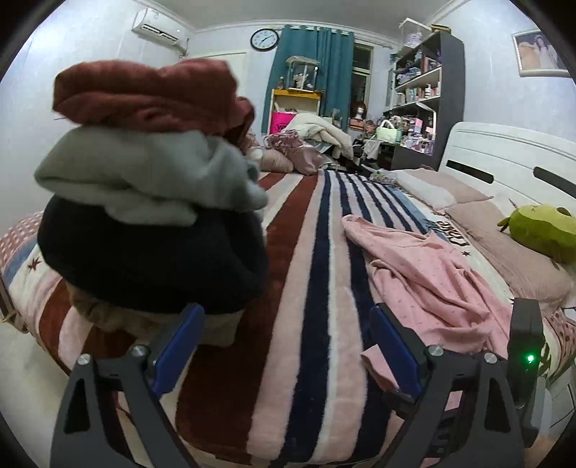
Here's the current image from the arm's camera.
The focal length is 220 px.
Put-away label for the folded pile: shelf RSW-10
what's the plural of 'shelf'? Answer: Shelves
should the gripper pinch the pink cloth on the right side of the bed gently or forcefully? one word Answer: Gently
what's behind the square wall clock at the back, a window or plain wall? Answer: The wall clock is round, not square, and it hangs on plain wall.
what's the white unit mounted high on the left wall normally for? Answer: It looks like an air conditioner, used to cool or heat the room.
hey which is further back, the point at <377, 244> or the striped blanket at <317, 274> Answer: the point at <377, 244>
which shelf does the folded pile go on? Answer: Shelf RSW-10
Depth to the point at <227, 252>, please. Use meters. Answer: 0.130 m
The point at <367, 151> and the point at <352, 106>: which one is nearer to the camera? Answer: the point at <367, 151>
